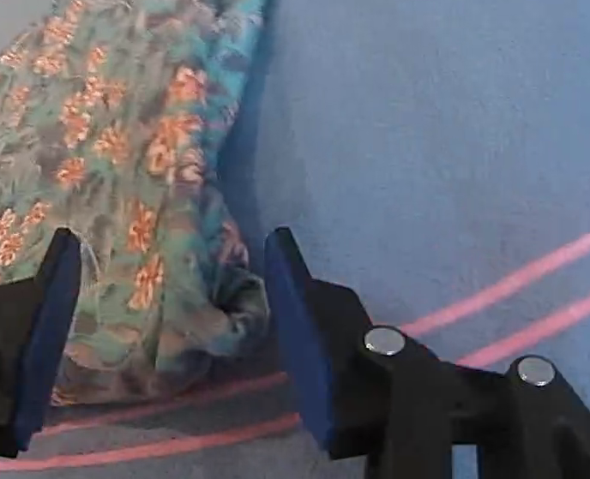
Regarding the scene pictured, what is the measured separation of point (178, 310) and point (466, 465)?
8.2cm

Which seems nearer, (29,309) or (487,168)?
(29,309)

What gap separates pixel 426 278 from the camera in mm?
136

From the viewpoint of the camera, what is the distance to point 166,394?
0.152m

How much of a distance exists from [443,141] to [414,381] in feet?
0.286

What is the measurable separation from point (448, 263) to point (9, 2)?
1.772 ft

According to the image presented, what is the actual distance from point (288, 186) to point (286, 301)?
0.070 metres

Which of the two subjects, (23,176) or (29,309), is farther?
(23,176)

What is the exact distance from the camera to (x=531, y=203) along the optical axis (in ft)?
0.422

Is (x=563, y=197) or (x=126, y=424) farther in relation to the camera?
(x=126, y=424)

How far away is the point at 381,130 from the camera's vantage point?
0.161m

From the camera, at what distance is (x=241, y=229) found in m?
0.174

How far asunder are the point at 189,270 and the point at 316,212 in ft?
0.145

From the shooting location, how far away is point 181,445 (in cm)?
14.9

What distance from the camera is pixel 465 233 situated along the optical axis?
0.444ft

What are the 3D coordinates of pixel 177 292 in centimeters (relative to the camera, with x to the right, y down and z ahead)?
(-3.0, 1.5, 13.7)

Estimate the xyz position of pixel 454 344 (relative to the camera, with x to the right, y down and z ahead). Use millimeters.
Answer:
(40, 27, 126)

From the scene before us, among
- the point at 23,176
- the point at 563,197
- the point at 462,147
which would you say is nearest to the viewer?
the point at 563,197

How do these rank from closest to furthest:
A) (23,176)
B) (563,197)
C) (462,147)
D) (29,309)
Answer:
(29,309) < (563,197) < (462,147) < (23,176)

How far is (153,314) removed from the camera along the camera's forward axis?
0.140 m

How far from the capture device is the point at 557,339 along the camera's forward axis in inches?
4.44

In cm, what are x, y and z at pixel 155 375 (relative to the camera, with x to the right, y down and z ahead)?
(-3.5, 3.8, 13.7)

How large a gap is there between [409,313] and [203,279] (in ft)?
0.178
